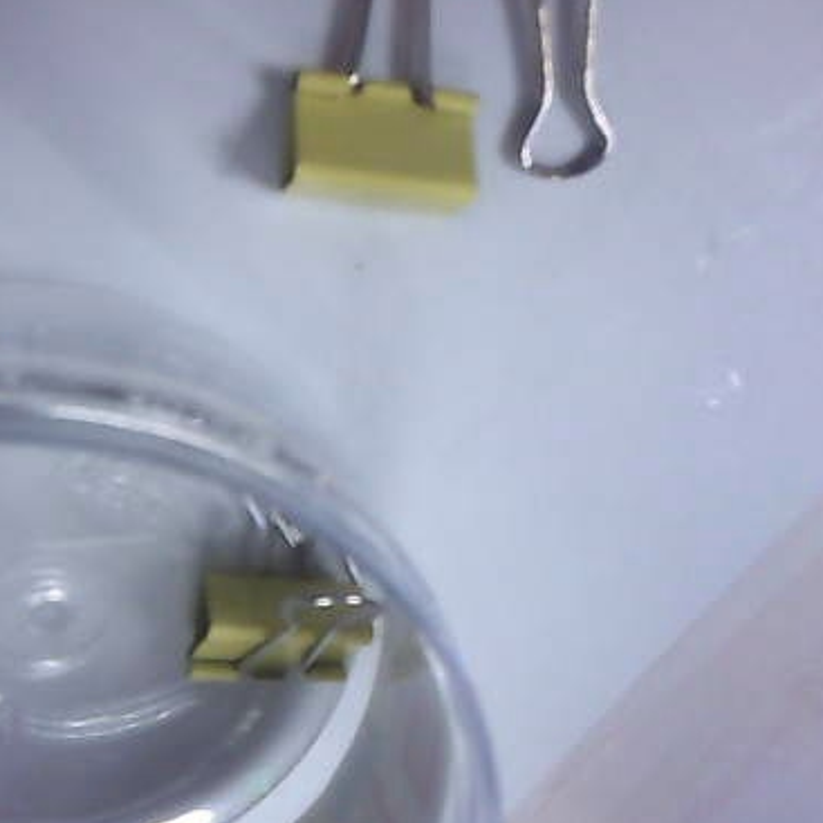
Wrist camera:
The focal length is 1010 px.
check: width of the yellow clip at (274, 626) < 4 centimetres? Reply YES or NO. YES
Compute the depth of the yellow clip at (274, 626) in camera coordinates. ~15.2 centimetres
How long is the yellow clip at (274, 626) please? ~2.6 centimetres
